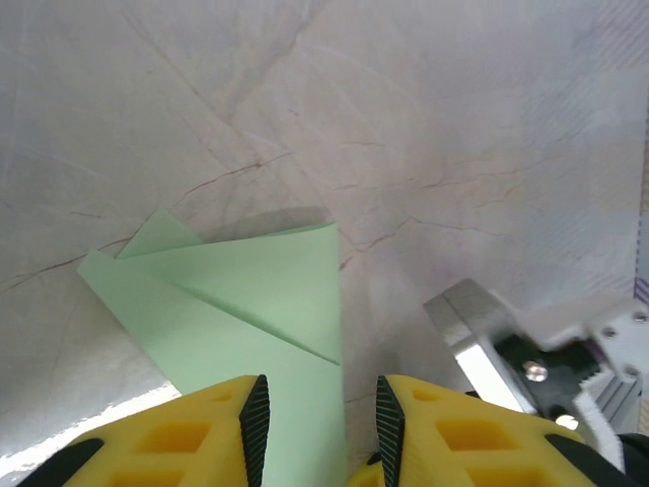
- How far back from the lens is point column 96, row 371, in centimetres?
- roughly 10.6 centimetres
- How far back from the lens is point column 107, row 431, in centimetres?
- roughly 6.5 centimetres
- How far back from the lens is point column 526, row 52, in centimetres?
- roughly 23.7 centimetres
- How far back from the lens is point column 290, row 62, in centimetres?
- roughly 13.4 centimetres
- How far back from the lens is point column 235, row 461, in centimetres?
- roughly 6.3 centimetres
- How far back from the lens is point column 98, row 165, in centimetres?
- roughly 10.1 centimetres
